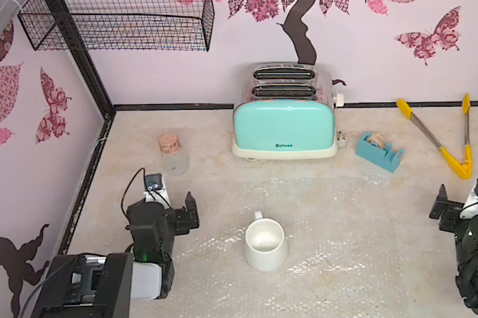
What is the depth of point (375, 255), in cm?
93.5
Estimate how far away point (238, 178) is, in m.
1.072
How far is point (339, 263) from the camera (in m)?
0.925
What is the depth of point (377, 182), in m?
1.053
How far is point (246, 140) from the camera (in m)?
1.075
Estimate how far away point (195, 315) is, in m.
0.858
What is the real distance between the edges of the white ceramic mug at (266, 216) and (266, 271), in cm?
12.3
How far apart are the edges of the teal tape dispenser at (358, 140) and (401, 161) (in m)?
0.118
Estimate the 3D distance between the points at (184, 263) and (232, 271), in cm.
10.8
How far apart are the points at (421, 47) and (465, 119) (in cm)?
24.1
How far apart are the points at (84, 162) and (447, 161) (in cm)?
98.3
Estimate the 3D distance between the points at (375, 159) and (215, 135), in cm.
44.6
